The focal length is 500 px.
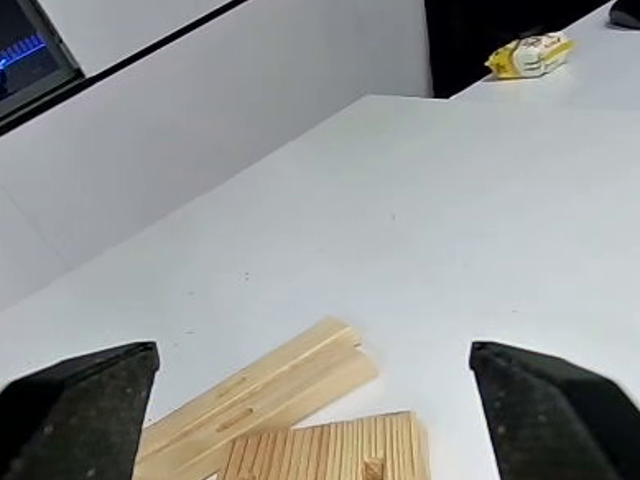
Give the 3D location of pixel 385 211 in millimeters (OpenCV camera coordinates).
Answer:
(73, -31, 570)

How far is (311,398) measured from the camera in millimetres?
342

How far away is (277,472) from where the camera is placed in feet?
0.947

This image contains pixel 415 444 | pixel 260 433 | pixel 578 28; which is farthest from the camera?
pixel 578 28

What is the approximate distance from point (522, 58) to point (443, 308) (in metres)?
0.459

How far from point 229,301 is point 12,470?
49.4 cm

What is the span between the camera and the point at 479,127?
0.654 metres

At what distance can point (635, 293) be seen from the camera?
0.323 metres

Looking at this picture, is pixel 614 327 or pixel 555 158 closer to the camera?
pixel 614 327

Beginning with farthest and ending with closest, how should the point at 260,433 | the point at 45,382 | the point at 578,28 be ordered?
the point at 578,28
the point at 260,433
the point at 45,382

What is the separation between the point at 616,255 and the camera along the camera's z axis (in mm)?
361

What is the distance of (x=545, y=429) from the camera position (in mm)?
71

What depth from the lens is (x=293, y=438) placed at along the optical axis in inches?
12.11

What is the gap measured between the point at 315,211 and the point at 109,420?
0.575 metres

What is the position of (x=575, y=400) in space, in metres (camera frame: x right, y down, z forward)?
(0.036, 0.022, 0.067)

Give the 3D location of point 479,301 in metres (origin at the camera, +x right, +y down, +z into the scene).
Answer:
(0.123, 0.047, 0.380)

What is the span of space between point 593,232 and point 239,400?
0.304 metres

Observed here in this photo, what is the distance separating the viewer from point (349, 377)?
34.7 cm

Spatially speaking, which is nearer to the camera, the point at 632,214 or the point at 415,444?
the point at 415,444

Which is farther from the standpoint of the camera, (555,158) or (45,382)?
(555,158)

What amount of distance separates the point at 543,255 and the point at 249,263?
0.335m

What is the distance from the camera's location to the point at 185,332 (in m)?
0.528

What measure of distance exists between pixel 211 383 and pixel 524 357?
38.5cm
